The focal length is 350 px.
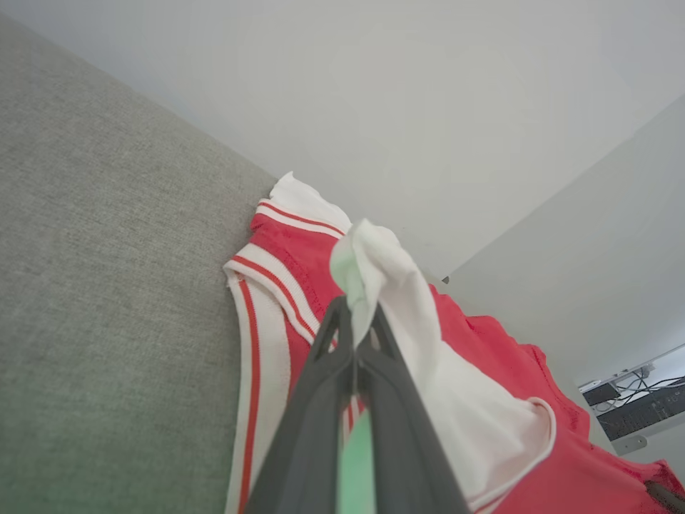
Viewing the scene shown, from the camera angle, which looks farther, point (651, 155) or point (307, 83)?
point (651, 155)

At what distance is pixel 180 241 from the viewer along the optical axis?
18.1 cm

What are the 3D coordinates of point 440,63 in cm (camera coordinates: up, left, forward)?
(25.1, -12.7, 43.6)

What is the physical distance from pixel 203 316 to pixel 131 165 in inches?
3.98

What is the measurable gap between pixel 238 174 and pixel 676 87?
634 mm

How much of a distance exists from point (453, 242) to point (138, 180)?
1.856 feet

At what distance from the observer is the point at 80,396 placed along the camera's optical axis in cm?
11.6

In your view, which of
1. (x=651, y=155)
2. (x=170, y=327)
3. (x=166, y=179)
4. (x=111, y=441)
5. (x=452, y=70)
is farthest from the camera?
(x=651, y=155)

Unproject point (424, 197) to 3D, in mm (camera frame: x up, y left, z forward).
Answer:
(102, -138, 580)

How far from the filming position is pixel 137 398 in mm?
126

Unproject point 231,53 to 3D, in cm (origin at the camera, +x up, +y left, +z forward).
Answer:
(24.5, 13.3, 41.0)

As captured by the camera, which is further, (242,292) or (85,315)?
(242,292)

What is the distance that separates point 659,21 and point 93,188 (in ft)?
2.081

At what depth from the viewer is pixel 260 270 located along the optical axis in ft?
0.603

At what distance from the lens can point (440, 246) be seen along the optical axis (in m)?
0.662

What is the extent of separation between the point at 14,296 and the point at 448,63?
0.481 metres

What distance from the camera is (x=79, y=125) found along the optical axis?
0.629 feet

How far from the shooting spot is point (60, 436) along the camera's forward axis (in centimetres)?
10.7

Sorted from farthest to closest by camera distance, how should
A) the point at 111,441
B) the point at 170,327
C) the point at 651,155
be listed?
the point at 651,155 > the point at 170,327 > the point at 111,441

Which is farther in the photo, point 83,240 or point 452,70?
point 452,70

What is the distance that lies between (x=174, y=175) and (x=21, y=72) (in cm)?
9.9

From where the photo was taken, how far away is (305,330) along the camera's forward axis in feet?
0.585

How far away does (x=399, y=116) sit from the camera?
48.0 centimetres
